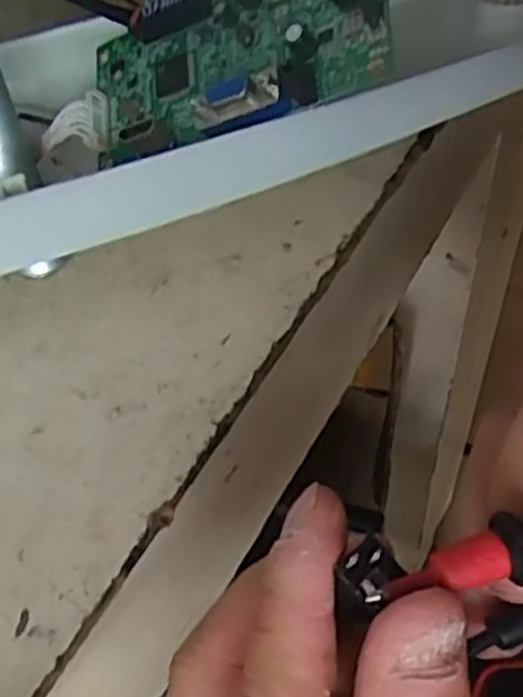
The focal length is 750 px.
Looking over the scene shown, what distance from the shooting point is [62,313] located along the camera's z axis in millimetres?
271

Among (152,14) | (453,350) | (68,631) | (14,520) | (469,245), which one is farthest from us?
(453,350)

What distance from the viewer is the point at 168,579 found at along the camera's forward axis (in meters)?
0.230

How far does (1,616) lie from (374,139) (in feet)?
0.630

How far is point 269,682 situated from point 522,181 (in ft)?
1.837

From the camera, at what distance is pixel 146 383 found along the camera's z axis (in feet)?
0.815

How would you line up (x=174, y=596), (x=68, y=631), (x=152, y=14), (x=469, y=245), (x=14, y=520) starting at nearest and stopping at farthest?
(x=68, y=631)
(x=14, y=520)
(x=174, y=596)
(x=152, y=14)
(x=469, y=245)

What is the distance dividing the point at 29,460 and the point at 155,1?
6.28 inches

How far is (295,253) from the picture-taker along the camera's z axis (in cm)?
28.2

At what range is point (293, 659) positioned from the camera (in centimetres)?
12.8

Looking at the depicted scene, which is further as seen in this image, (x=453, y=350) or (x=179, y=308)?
(x=453, y=350)

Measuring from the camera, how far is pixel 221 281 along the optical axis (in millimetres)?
276

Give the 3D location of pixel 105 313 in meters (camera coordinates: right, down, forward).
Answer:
(-0.055, -0.012, 0.269)

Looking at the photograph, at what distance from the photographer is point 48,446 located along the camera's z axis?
0.233 meters

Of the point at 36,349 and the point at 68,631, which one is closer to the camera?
the point at 68,631

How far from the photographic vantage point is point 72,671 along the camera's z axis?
0.639 ft

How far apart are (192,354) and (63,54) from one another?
140 millimetres

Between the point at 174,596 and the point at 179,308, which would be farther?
the point at 179,308

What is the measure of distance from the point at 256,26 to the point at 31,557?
182mm

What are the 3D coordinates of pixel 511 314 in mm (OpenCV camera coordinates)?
(265, -36, 793)

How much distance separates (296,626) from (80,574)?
95mm

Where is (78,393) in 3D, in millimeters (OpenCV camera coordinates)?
(-60, 15, 247)

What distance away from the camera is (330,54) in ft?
0.778
